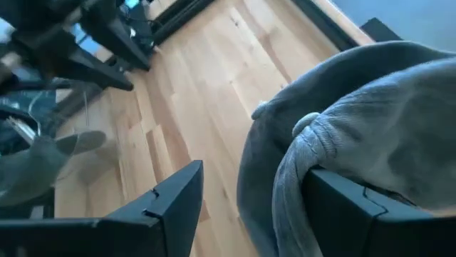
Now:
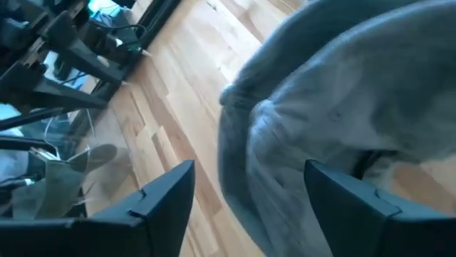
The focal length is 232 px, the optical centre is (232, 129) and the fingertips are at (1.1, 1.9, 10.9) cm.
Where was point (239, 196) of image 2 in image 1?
[252, 211]
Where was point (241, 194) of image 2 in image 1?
[255, 209]
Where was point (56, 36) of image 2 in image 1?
[101, 11]
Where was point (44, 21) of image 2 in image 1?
out of view
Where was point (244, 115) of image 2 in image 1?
[269, 134]
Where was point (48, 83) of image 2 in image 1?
[82, 54]
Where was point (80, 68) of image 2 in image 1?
[108, 47]
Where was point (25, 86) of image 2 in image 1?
[63, 52]
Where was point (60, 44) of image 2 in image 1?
[102, 20]
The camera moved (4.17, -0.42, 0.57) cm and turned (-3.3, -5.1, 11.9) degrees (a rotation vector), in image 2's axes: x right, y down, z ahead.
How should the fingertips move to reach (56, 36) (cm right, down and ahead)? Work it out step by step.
Match in image 1: (101, 11)
Lens distortion: small
Corrected for the turn = (101, 11) rotated by (3.3, 5.1, -11.9) degrees = (102, 27)
Parallax in x = 102 − 56 = 46 px
Pixels from centre = 102 − 232 = -130 px
Depth = (focal length × move right − pixels from centre × move ahead) ÷ parallax = (232 × 4.17 − (-130) × 0.57) ÷ 46 = (967.44 − (-74.1)) ÷ 46 = 1041.54 ÷ 46 = 22.6 cm
Right of the camera ≈ -17.5 cm
Down from the camera ≈ -9.2 cm
From the fingertips = (right, down, depth) − fingertips = (-17.5, -9.2, 22.6) − (1.1, 1.9, 10.9) = (-18.6, -11.1, 11.7) cm
Is that point where the fingertips would close? no
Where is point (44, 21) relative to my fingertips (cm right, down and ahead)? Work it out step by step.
Match in image 1: out of view, so can't triangulate
Depth by eye ≈ 22.0 cm
Right of the camera ≈ -18.2 cm
Down from the camera ≈ -10.4 cm
From the fingertips = (right, down, depth) − fingertips = (-18.2, -10.4, 22.0) − (1.1, 1.9, 10.9) = (-19.3, -12.3, 11.1) cm
Is that point where the fingertips would close? no
